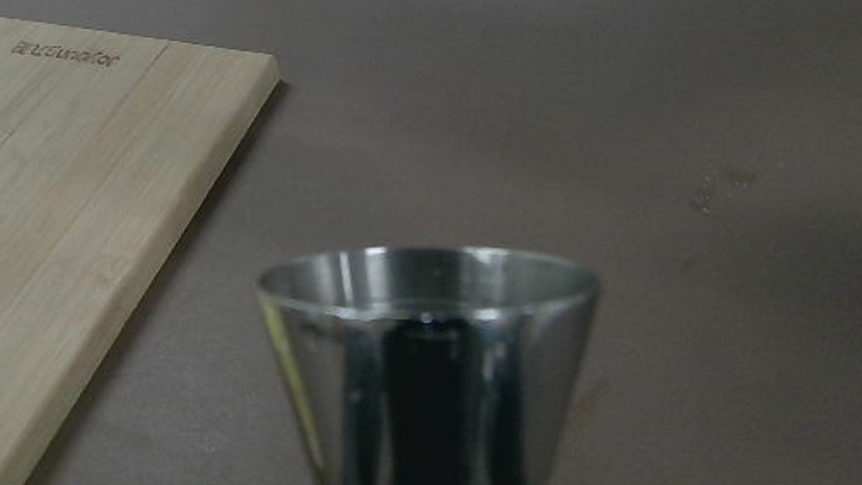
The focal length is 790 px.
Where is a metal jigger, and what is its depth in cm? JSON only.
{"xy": [431, 362], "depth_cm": 9.0}
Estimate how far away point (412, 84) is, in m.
0.409
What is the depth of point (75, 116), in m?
0.400
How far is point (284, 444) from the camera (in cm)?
28.1
